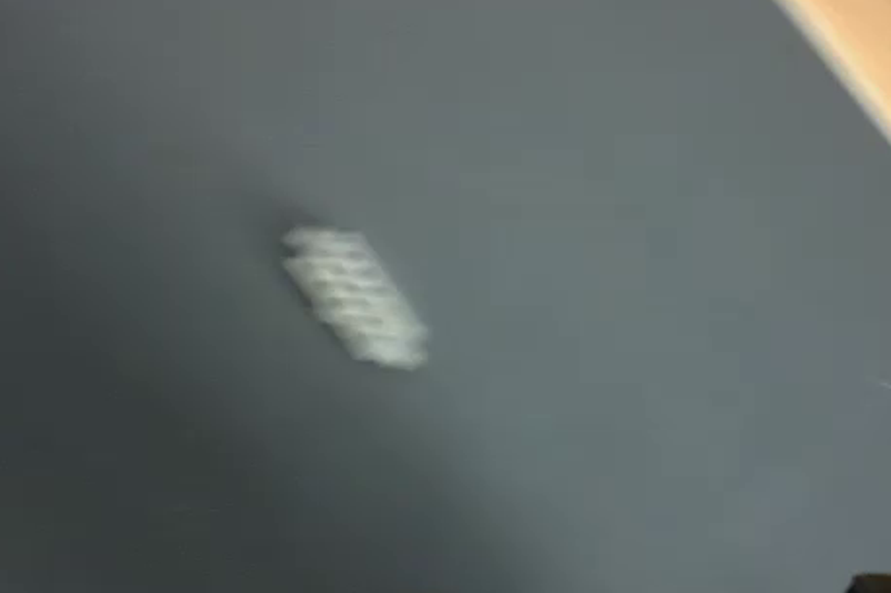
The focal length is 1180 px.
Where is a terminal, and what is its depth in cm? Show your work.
Pixel: (356, 296)
Endpoints: (302, 225), (407, 370)
Size in pixels = sqrt((407 - 302)^2 + (370 - 225)^2) = 179 px
Physical size: about 3.6 cm
Distance = focal length * physical size / size in pixels = 1180 * 3.6 / 179 = 23.7 cm
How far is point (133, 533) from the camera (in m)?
0.238
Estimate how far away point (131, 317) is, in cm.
23.5
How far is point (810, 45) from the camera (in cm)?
26.3
